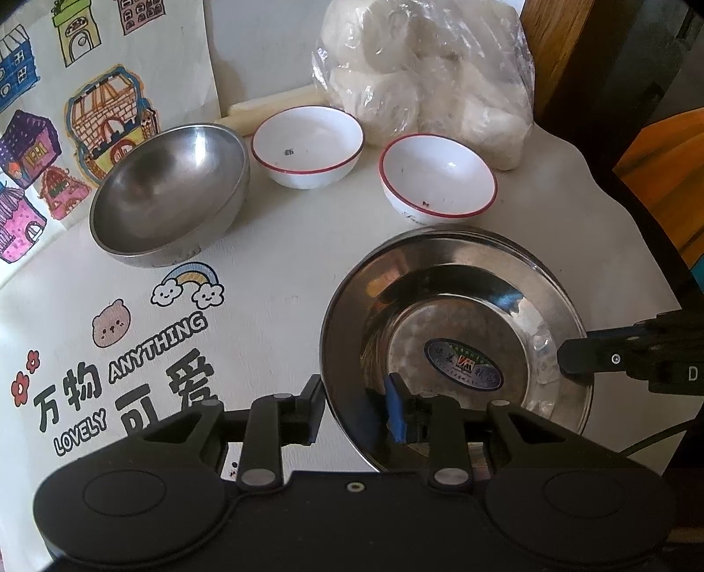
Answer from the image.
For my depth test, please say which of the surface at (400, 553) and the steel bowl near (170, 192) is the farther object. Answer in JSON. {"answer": "steel bowl near (170, 192)"}
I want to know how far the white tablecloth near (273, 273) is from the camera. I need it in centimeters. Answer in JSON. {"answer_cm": 21.7}
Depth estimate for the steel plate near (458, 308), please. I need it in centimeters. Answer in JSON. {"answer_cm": 18.6}
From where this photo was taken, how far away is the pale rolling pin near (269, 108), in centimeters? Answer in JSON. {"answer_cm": 25.9}
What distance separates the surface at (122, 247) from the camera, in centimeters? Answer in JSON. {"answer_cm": 17.6}
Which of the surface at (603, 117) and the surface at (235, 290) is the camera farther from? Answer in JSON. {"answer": "surface at (603, 117)"}
